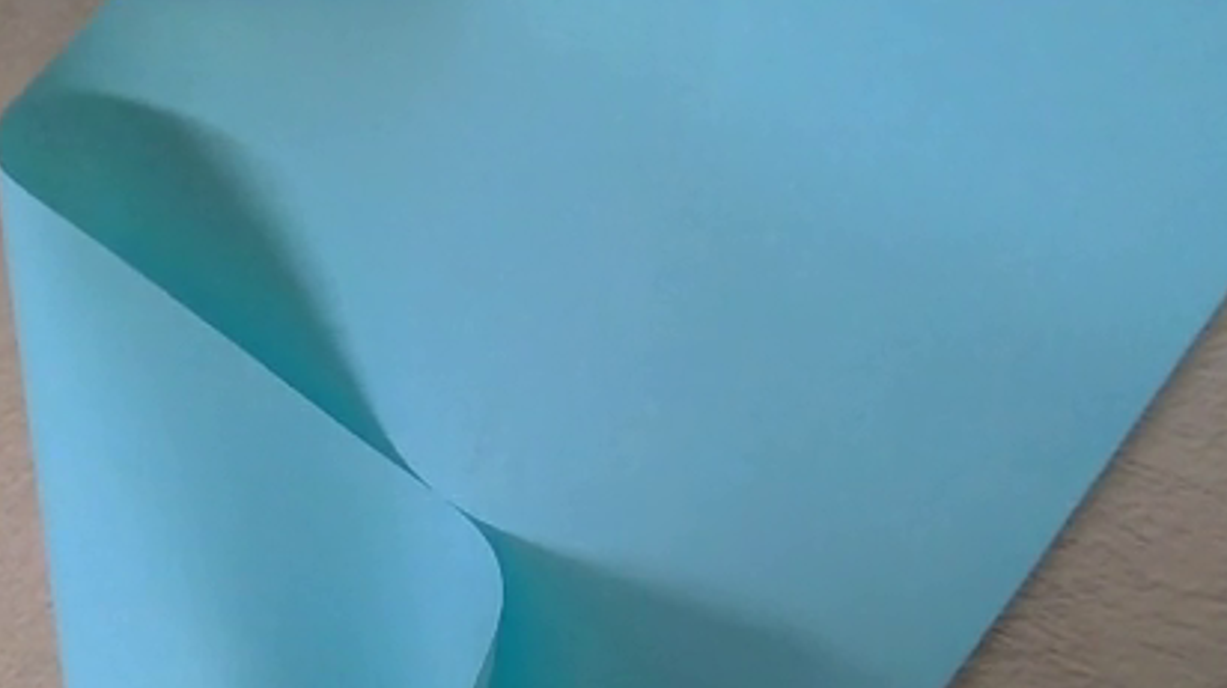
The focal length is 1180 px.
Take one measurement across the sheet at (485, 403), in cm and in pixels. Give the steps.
True span ≈ 10.1 cm
Endpoints: (32, 421), (1169, 377)
Span in pixels = √((1169 − 32)² + (421 − 377)²) = 1138 px
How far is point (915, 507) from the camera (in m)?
0.08
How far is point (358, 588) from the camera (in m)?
0.10
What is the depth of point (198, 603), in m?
0.11
